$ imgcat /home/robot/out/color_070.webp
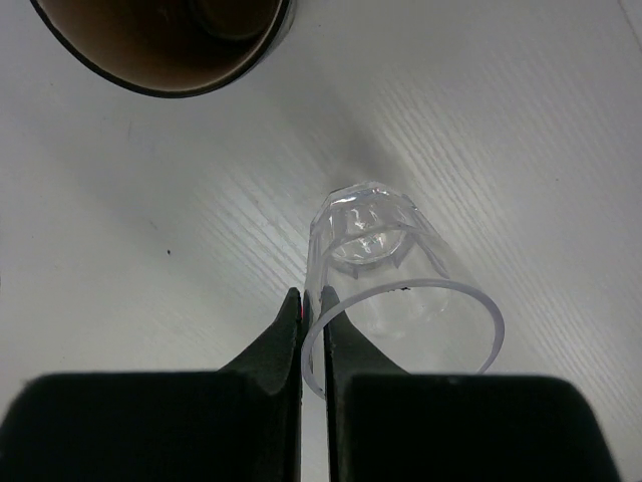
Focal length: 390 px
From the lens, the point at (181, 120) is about 183 millimeters away.
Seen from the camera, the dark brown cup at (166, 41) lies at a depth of 131 millimeters.
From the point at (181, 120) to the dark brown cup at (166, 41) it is 55 millimeters.
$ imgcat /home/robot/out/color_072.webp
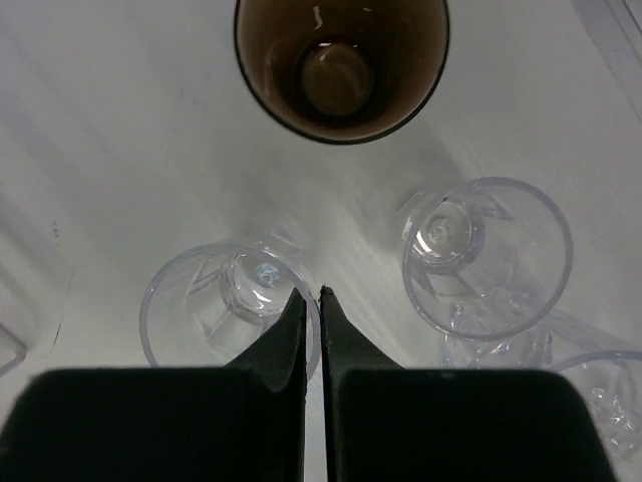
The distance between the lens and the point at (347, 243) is 217 millimeters.
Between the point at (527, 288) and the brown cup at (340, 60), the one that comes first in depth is the brown cup at (340, 60).
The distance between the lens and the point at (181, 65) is 199 millimeters.
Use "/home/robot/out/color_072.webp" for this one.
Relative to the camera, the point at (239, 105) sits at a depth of 202 millimeters.
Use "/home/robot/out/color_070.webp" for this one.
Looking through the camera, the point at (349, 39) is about 164 millimeters away.
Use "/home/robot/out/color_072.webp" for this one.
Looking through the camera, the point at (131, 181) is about 211 millimeters away.
